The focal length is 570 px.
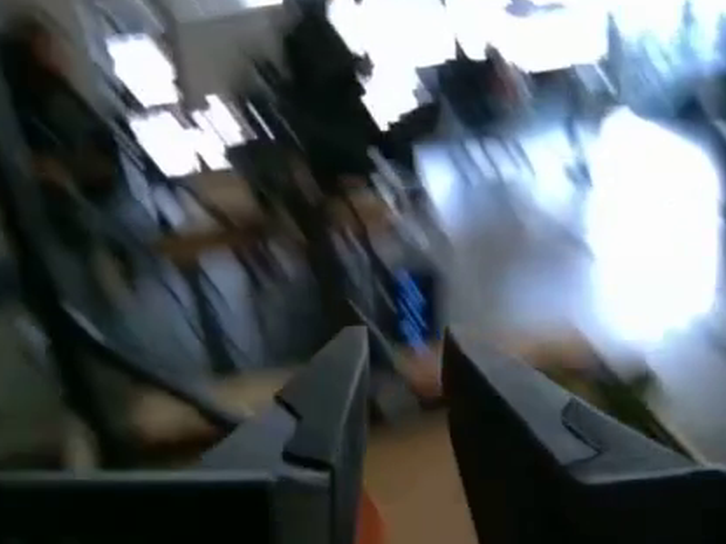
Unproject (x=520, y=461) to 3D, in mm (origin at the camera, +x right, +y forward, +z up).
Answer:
(20, 71, -24)

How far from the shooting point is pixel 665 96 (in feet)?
11.48

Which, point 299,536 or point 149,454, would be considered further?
point 149,454

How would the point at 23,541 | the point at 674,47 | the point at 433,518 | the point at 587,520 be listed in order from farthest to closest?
the point at 674,47
the point at 433,518
the point at 587,520
the point at 23,541

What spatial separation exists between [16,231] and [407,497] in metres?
0.55

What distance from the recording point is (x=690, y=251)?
247.3 cm

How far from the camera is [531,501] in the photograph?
0.07 metres

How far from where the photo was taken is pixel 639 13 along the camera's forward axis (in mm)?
3316

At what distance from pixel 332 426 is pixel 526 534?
0.03m

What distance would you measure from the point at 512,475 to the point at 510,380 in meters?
0.01

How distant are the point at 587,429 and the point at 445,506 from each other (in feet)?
1.85

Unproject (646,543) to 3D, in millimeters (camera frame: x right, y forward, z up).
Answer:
(24, 47, -23)

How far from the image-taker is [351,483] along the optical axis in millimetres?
73

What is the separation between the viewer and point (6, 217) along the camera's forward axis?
65.3 cm

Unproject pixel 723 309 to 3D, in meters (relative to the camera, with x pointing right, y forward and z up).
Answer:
(1.378, 2.135, -0.144)

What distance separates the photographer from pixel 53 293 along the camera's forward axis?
71.7 cm

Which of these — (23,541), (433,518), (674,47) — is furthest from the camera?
(674,47)

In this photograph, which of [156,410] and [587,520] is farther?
[156,410]

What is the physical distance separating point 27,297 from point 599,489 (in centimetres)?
78.9

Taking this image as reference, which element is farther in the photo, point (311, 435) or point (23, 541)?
point (311, 435)

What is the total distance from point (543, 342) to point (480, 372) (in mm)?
663

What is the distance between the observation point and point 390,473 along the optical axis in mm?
623

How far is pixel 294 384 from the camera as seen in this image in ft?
0.25
